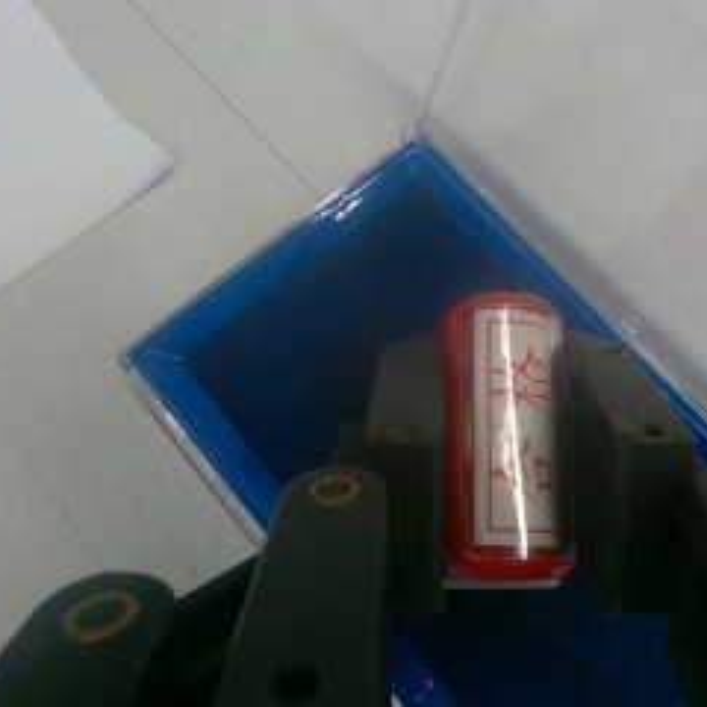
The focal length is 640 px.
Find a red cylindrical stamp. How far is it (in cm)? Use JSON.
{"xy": [502, 378], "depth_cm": 9.1}
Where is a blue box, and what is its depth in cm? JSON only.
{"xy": [251, 369], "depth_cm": 13.5}
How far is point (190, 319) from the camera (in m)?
0.135
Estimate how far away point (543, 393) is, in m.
0.091
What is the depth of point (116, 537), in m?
0.139
